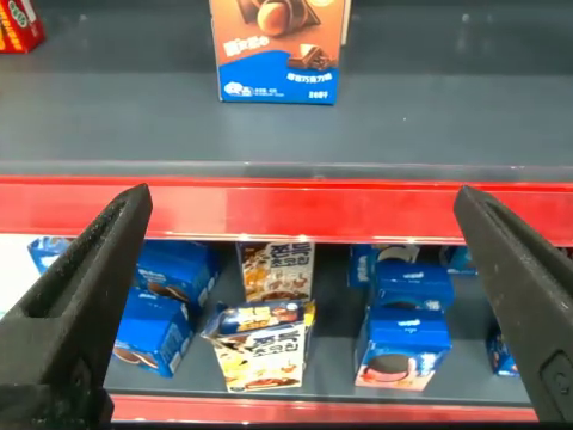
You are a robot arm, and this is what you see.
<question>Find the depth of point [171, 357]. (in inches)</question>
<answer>20.3in or so.</answer>
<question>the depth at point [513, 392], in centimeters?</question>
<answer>Around 53.8cm.</answer>
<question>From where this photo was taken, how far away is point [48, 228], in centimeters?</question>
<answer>24.4cm from the camera.</answer>
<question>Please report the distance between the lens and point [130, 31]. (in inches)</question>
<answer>About 14.7in.</answer>
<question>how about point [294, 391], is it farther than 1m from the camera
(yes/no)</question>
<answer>No</answer>
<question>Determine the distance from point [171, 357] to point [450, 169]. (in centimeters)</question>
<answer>Best guess: 43.5cm.</answer>
